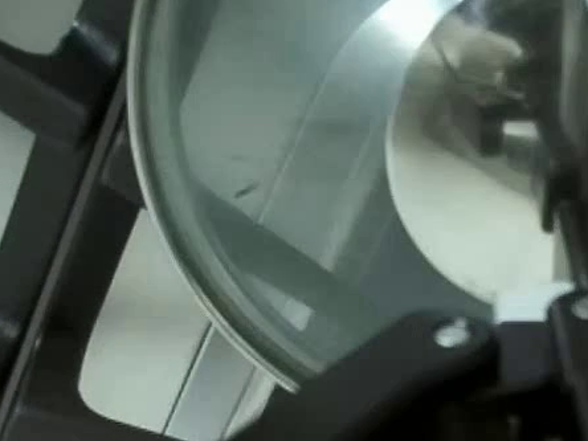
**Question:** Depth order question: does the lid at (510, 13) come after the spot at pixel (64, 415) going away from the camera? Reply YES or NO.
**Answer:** NO

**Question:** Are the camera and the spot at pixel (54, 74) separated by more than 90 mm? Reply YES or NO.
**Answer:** YES

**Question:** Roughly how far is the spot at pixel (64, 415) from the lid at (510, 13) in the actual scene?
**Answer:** Approximately 14.0 cm

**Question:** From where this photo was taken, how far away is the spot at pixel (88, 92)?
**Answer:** Approximately 20.4 cm

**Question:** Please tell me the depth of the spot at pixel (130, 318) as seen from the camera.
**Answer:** Approximately 30.5 cm

